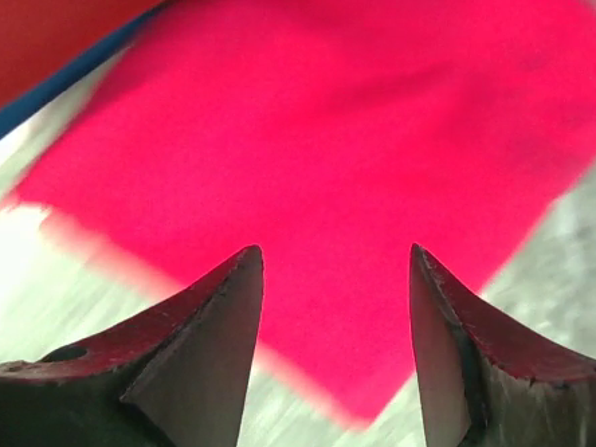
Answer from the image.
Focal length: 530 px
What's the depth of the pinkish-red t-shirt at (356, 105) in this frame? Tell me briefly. Roughly 24.1cm from the viewpoint.
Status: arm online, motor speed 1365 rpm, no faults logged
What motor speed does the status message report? 1365 rpm
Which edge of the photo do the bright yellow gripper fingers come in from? The gripper fingers are black, not yellow, and they come in from the bottom corners.
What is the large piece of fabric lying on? The fabric is lying on a pale, greyish surface.
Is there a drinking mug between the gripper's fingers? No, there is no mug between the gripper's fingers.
